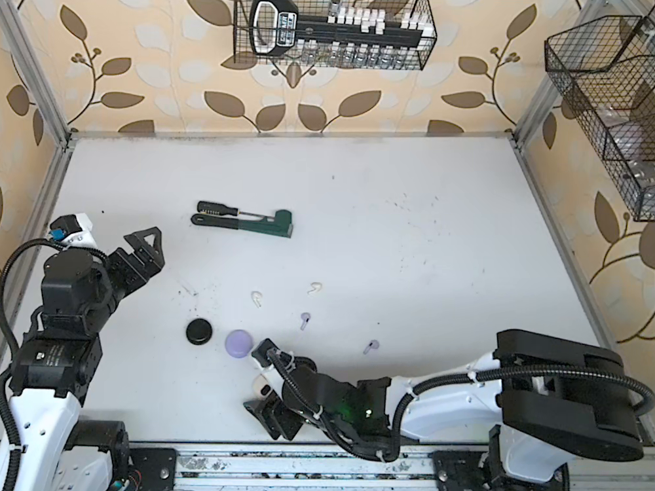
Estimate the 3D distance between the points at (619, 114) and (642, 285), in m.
0.32
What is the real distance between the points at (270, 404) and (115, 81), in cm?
79.6
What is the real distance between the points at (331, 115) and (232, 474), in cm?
81.5
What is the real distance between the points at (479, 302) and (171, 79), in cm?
81.7
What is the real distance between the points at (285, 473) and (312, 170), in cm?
61.6
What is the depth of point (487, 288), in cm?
96.5
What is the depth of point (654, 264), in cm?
85.7
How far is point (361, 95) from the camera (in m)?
1.16
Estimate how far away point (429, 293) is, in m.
0.96
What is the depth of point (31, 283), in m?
0.98
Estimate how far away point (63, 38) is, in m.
1.05
